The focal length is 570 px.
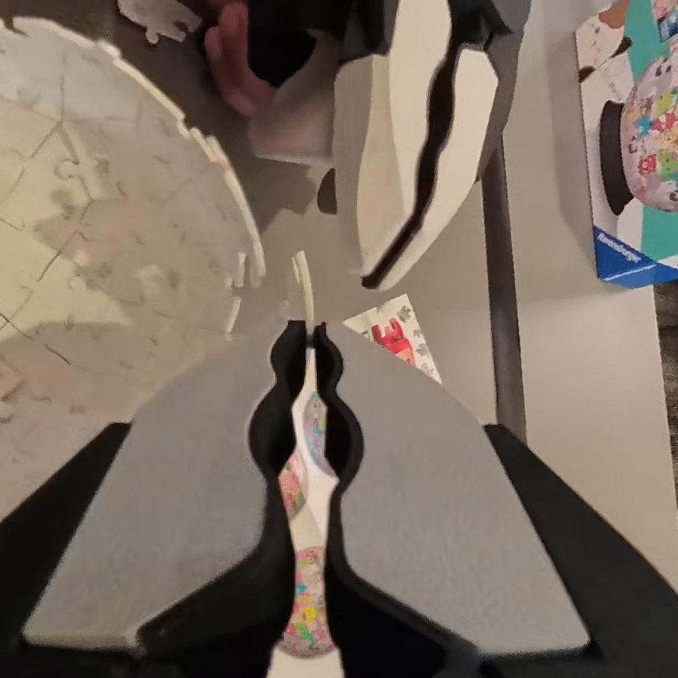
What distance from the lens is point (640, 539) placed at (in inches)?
15.14

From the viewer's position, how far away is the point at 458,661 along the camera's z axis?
6.1 centimetres

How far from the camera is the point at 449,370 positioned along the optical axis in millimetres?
315

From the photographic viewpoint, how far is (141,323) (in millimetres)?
196

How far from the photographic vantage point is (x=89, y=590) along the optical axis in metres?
0.065

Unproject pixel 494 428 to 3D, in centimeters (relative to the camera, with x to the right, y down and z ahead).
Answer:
(2.5, 1.5, 9.6)

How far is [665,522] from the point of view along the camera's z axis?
40.4 cm

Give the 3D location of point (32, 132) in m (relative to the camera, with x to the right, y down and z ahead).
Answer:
(-0.092, -0.061, 0.171)

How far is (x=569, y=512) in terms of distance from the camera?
0.080 metres

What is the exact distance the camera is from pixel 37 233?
0.191 metres

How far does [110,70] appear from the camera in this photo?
143 millimetres
